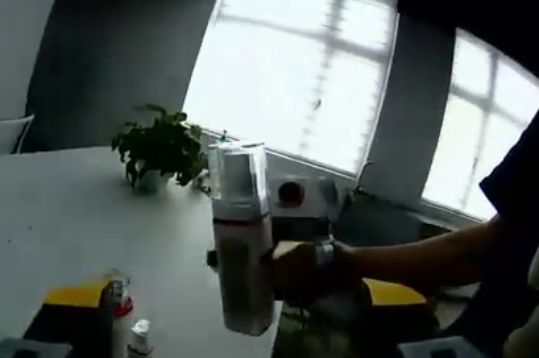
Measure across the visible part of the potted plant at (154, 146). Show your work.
Actual size: about 35.2 cm
Edges: (118, 153), (199, 139)
Size in the image = sqrt((199 - 118)^2 + (153 - 139)^2) = 82 px
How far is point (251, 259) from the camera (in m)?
0.145
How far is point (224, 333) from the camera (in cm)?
45.7
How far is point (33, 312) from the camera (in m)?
0.328
